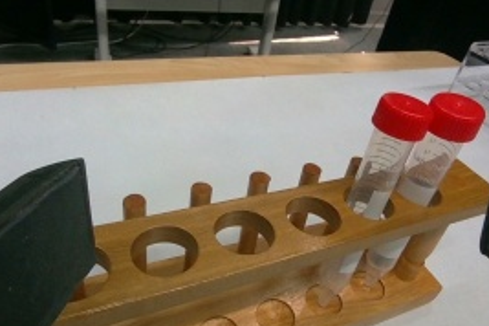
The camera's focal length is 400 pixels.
[request] distance from camera to the red cap at x=403, y=114? Give it in inches.
[reply] around 5.7 inches
[request] the red cap at x=403, y=114, width
Give it in inches.
[reply] around 0.7 inches
[request] What depth would a depth sensor at the camera report for the wooden rack at x=202, y=314? Give it in inches.
[reply] around 7.7 inches
